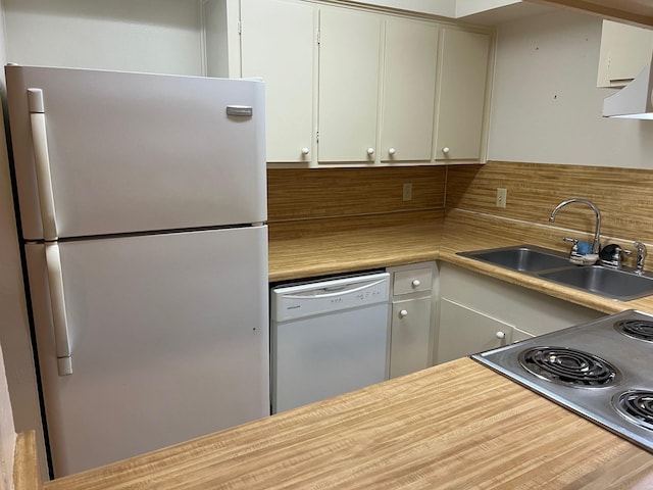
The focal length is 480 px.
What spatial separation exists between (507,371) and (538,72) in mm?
1977

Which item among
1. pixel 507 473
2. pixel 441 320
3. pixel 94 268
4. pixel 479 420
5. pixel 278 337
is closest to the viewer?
pixel 507 473

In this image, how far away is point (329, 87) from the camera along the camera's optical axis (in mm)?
2271

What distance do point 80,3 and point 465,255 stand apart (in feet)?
6.70

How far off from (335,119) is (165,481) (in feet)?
6.09

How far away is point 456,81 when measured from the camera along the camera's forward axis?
2635 millimetres

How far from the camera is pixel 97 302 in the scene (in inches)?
60.8

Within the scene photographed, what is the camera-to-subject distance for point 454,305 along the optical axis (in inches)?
95.2

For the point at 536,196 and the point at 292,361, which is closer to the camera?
the point at 292,361

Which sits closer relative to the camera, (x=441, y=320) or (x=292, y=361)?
(x=292, y=361)

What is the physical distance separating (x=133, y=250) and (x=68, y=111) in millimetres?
457

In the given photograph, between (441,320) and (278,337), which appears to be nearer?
(278,337)

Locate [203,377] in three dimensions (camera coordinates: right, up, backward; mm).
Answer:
(-456, -490, -1785)

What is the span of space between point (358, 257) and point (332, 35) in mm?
1038

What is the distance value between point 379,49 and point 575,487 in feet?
6.87

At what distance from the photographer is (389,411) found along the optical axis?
3.16 feet

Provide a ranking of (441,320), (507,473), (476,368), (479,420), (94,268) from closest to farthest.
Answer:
1. (507,473)
2. (479,420)
3. (476,368)
4. (94,268)
5. (441,320)

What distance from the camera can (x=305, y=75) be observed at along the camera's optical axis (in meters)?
2.20

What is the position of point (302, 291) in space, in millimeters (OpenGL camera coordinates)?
(-102, -197, -2041)

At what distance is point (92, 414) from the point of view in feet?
5.27

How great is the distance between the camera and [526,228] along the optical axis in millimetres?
2633

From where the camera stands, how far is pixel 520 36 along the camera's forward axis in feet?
8.52

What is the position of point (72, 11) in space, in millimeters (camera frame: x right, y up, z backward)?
(-1060, 974, -2010)
